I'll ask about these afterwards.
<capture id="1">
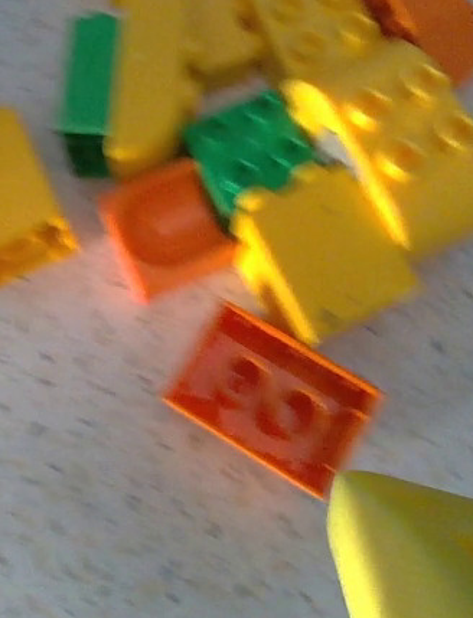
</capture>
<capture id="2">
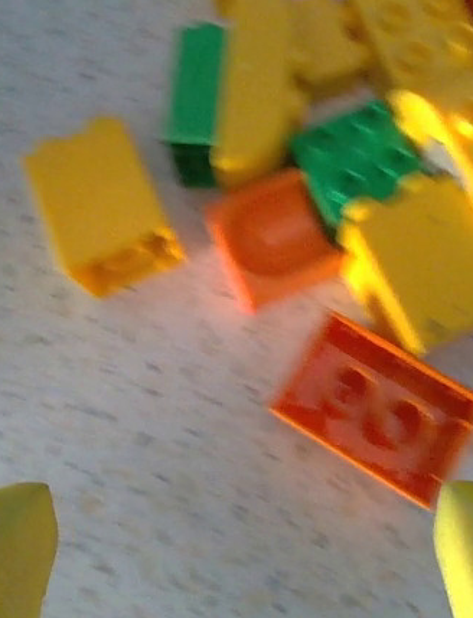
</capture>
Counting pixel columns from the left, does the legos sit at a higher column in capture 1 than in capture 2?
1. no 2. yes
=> 1
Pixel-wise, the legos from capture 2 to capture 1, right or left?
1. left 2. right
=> 1
